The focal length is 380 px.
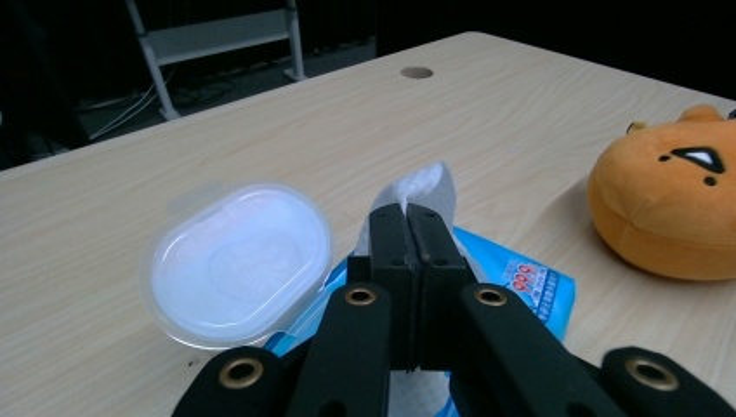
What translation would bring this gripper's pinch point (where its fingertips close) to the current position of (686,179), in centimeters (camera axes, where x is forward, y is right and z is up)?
(11.2, 18.1, 1.9)

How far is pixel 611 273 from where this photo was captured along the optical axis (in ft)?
0.899

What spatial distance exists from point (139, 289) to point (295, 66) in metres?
2.073

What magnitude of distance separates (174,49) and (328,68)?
93.6 centimetres

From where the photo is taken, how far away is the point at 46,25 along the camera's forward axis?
1.711 m

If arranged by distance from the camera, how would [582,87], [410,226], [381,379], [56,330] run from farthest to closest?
[582,87] > [56,330] > [410,226] > [381,379]

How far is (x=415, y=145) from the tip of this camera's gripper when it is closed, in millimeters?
307

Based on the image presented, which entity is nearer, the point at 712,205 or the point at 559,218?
the point at 712,205

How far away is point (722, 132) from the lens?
235 millimetres

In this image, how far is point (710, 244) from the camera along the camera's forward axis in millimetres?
224

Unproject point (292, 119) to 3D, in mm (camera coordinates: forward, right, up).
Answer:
(450, -90, 107)

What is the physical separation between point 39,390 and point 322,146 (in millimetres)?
289

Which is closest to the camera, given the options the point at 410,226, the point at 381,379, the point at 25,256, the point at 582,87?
the point at 381,379

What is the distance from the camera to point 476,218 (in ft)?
1.049

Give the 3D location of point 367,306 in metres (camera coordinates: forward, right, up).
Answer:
(0.068, 0.000, -0.018)

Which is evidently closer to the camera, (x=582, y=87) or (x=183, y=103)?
(x=582, y=87)

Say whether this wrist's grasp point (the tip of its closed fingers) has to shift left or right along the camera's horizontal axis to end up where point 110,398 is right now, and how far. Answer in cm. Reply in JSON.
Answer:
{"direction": "left", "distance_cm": 15.2}

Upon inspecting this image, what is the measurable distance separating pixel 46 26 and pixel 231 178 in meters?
2.068

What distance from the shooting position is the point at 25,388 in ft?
0.692

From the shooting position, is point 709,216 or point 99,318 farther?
point 99,318

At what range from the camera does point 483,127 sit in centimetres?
43.6

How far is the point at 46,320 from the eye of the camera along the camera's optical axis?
243 millimetres

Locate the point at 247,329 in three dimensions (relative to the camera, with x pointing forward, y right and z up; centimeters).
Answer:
(16.1, -5.2, -5.2)

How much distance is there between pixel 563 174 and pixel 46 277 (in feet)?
1.449

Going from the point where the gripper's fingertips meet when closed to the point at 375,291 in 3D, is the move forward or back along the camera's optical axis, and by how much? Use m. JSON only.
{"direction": "back", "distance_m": 0.040}

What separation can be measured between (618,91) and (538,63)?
128 mm

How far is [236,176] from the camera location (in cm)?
36.3
